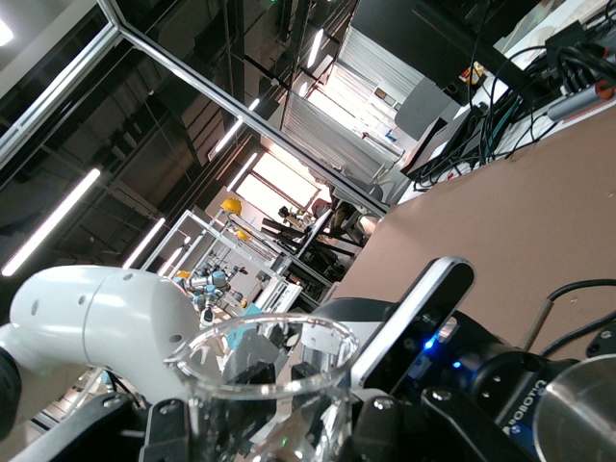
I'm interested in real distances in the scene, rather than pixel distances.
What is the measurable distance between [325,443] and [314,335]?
4.3 cm

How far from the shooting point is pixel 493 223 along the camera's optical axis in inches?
23.87

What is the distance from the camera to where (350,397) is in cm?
10.9

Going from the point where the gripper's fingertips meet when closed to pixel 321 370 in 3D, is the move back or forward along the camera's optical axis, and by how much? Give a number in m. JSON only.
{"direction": "back", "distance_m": 0.034}

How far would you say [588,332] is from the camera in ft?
1.076

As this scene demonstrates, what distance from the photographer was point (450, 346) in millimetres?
197

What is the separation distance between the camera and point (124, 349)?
1.278 ft

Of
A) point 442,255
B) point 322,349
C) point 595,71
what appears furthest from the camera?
point 442,255

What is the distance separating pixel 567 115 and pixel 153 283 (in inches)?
26.81

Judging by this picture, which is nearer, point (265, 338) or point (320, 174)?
point (265, 338)

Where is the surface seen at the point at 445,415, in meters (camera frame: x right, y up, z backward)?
(0.035, -0.048, -0.096)

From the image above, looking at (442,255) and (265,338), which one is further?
(442,255)

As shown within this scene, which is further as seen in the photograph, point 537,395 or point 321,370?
point 537,395

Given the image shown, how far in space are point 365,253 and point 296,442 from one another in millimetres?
1169

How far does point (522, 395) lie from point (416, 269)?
2.025ft

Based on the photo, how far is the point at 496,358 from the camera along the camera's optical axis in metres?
0.179

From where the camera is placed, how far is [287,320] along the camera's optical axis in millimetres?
135

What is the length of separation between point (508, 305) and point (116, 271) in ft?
1.529

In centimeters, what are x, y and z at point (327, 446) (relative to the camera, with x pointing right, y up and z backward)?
(0.4, -5.1, -8.9)

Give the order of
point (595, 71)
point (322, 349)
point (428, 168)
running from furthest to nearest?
point (428, 168) > point (595, 71) > point (322, 349)

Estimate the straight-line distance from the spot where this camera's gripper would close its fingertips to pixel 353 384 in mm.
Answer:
35

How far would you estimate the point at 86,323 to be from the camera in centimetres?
39.2

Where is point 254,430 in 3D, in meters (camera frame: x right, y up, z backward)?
(-0.014, -0.050, -0.093)

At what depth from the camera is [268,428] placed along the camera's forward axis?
9.3 cm

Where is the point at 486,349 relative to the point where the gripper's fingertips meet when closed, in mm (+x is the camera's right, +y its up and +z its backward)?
(101, 0, -25)

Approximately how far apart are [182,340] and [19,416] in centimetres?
18.0

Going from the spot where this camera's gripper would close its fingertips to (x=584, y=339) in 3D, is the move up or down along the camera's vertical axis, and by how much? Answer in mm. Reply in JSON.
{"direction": "down", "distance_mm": 35}
